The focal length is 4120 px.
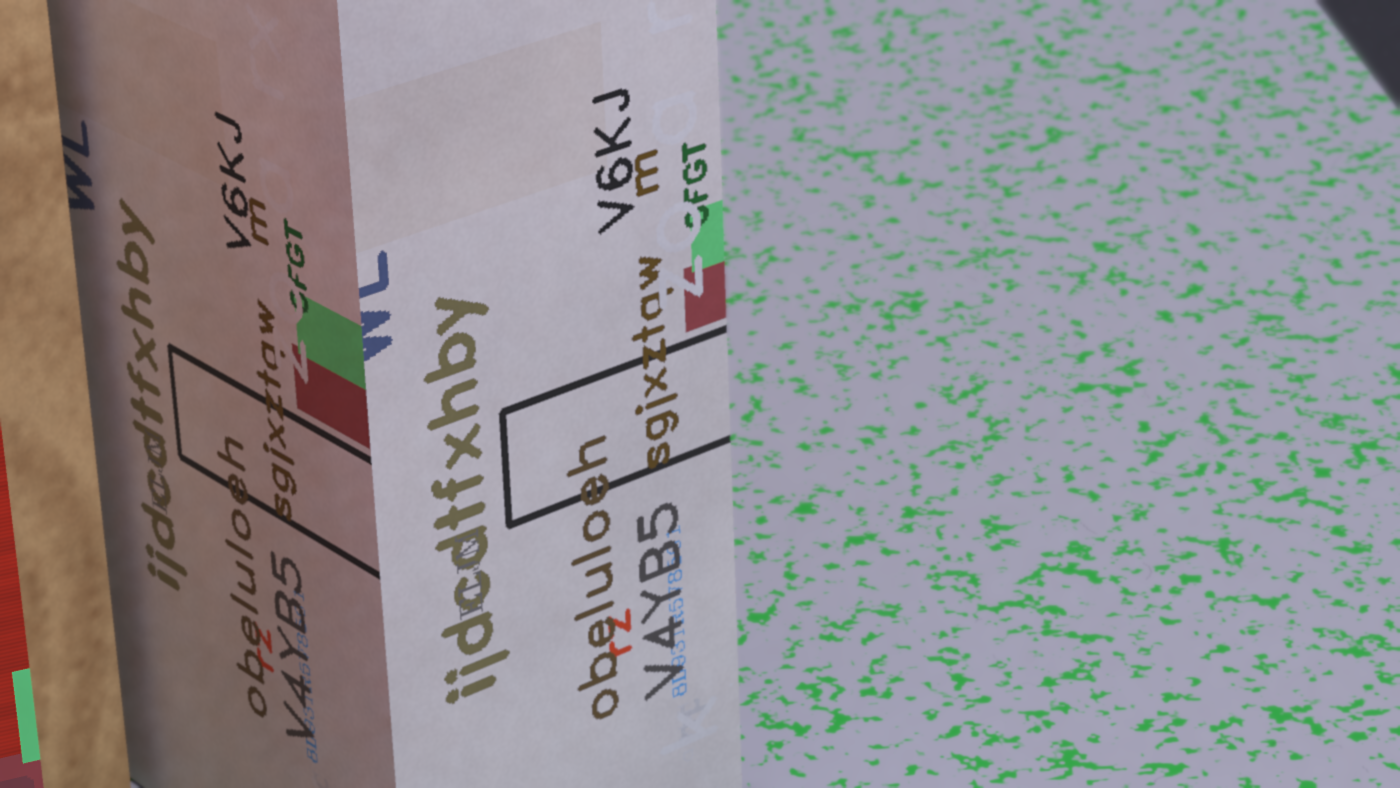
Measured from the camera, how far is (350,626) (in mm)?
615

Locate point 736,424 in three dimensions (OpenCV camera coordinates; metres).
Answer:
(0.007, 0.006, 0.806)

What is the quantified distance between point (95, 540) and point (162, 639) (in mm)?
20

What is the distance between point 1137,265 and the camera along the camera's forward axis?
869 millimetres

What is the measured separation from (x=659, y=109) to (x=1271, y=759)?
0.16m

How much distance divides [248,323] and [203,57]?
0.04m

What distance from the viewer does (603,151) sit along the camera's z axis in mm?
605

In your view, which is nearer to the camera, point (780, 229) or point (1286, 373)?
point (1286, 373)

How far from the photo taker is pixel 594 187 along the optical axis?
60.6 centimetres

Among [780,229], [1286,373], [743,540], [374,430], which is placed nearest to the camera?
[374,430]

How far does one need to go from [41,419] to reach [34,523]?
17mm

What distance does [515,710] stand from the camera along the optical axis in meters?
0.63

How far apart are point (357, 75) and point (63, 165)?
0.257 ft

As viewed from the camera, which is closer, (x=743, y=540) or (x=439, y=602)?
(x=439, y=602)

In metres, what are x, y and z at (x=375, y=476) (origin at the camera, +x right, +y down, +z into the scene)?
(-0.047, 0.012, 0.597)

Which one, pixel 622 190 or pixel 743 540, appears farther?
pixel 743 540

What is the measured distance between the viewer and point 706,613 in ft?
2.13

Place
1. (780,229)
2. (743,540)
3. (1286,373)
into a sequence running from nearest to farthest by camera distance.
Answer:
(743,540), (1286,373), (780,229)

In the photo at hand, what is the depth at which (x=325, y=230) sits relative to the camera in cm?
58.6

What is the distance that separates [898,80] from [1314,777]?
32.6 cm

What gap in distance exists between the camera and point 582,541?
628mm

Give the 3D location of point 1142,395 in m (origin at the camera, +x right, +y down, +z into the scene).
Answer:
(0.087, 0.000, 0.812)

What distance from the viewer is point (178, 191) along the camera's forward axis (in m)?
0.62
